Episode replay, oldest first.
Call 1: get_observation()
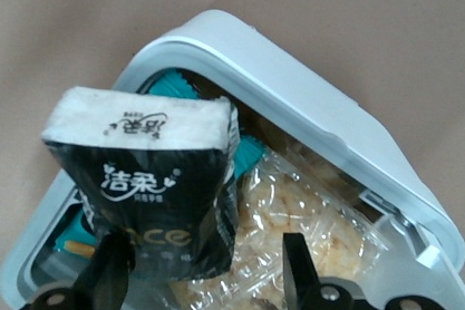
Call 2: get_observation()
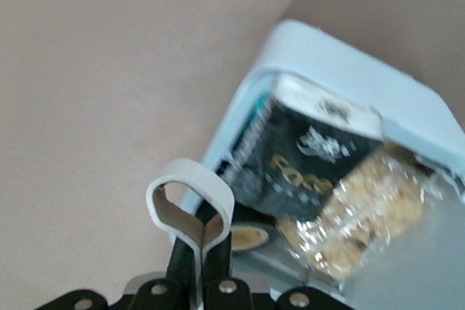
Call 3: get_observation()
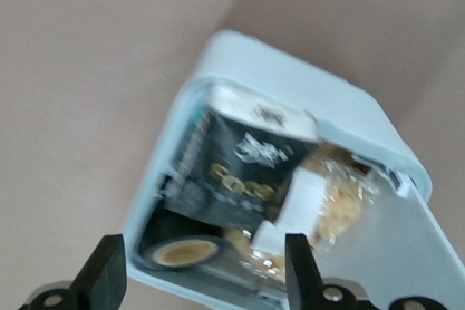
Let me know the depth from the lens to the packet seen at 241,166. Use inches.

Somewhere near 8.1 inches.

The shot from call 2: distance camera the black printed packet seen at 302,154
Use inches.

Its depth is about 7.9 inches.

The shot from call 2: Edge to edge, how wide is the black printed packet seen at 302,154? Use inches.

I'd estimate 2.0 inches.

